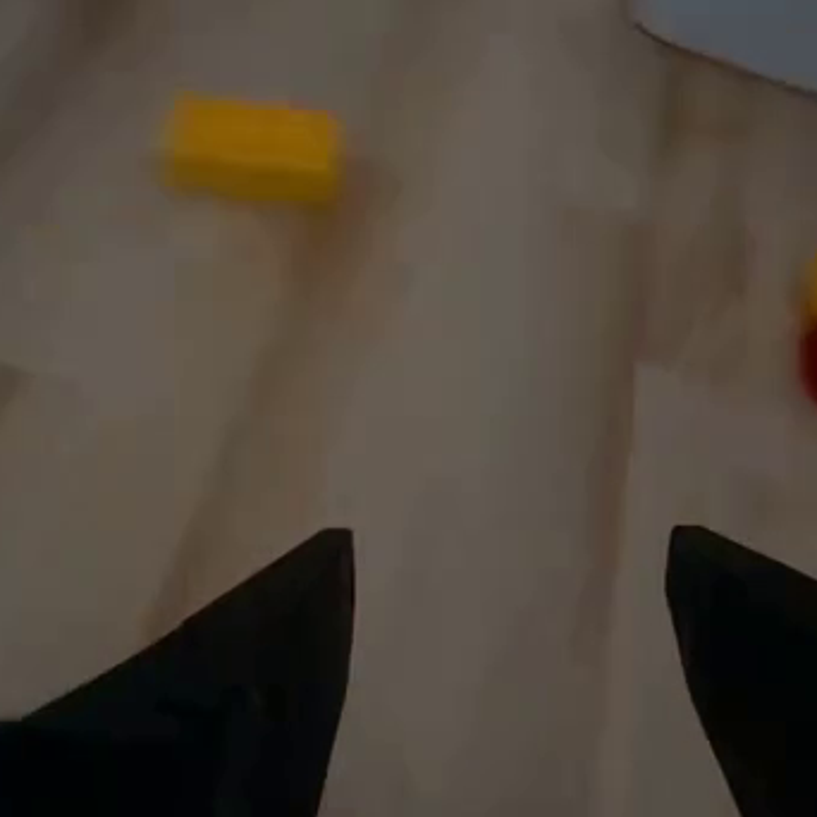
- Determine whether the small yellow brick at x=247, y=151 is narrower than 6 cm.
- Yes
